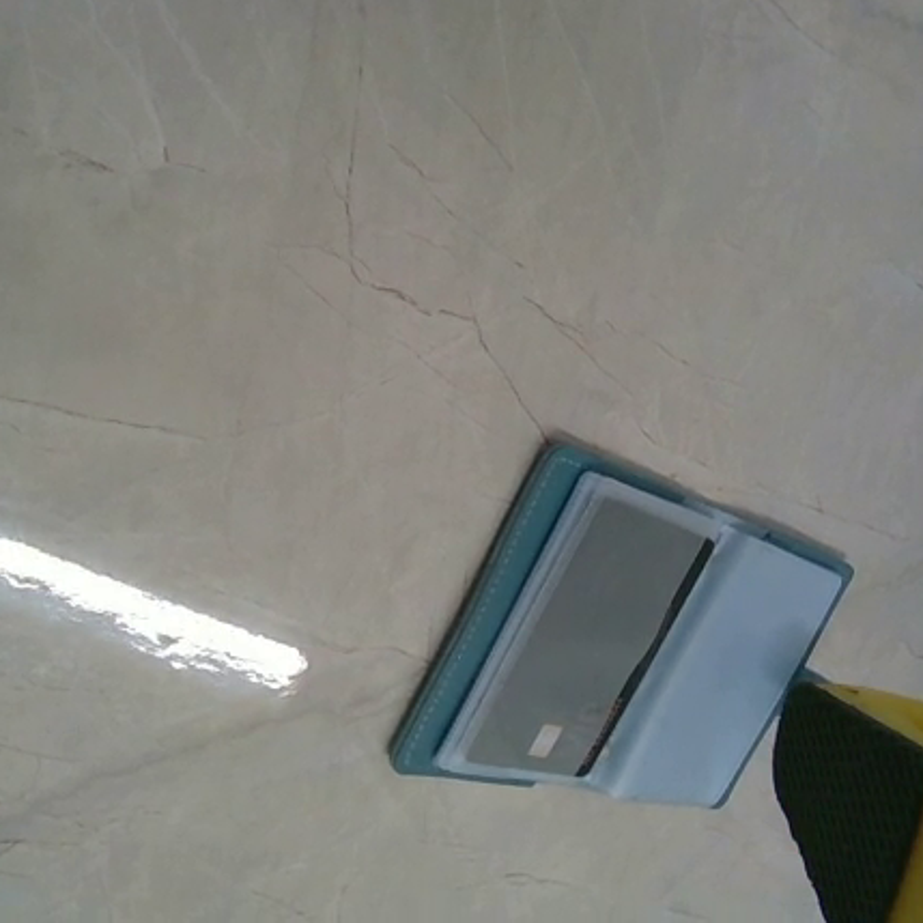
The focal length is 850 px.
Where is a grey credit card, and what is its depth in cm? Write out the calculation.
Position in the image: (566, 685)
Edge pixels: (518, 767), (657, 519)
Size in pixels = √((657 − 518)² + (767 − 519)²) = 284 px
True size ≈ 8.5 cm
Distance = focal length × true size ÷ size in pixels = 850 × 8.5 ÷ 284 = 25.4 cm
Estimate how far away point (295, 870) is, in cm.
24.2
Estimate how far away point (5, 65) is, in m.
0.148
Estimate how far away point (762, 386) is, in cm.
25.8
